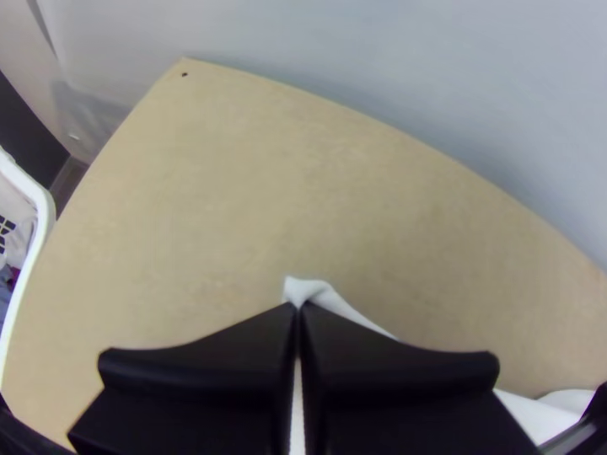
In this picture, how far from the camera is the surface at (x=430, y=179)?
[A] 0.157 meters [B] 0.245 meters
B
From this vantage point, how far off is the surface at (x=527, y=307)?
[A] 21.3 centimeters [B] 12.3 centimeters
A
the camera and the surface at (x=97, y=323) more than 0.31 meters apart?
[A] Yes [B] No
B
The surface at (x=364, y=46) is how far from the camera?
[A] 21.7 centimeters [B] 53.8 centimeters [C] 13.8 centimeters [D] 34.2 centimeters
A
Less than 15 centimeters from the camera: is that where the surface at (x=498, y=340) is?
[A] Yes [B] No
B
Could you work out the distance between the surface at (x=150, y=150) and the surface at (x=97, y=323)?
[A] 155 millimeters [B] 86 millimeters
A
